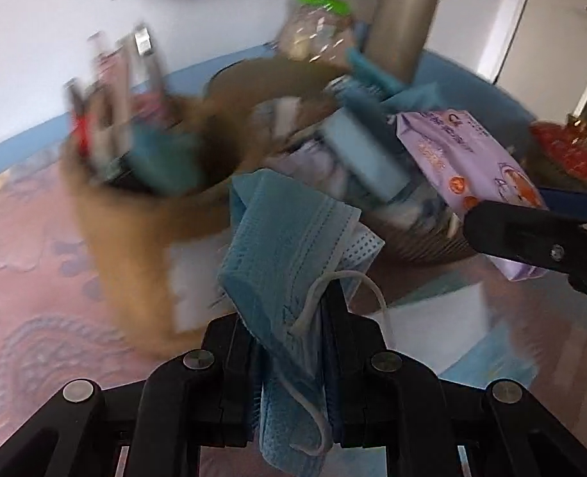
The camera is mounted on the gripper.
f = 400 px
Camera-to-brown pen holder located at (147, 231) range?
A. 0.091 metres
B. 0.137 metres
B.
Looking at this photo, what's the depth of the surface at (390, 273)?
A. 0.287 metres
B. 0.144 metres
A.
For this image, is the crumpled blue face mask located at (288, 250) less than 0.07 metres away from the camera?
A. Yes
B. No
B.
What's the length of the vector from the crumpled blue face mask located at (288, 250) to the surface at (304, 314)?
0.019 metres
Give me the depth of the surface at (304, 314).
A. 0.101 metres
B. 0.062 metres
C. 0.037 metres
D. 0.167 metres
A.
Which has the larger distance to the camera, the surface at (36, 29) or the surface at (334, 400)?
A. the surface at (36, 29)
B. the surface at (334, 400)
A.
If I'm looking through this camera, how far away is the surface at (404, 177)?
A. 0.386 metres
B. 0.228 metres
B.
